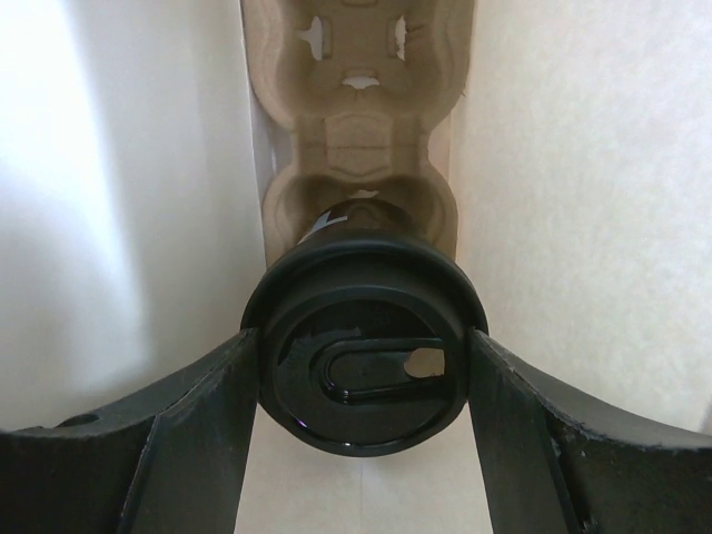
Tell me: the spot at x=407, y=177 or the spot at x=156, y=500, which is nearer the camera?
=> spot at x=156, y=500
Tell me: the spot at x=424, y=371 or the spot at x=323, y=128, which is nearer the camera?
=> spot at x=424, y=371
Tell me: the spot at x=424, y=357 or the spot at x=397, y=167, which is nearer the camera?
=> spot at x=424, y=357
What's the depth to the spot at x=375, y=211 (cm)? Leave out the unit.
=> 16.8
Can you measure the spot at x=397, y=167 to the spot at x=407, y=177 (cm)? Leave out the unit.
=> 0.6
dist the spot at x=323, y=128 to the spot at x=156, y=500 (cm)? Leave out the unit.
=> 14.8
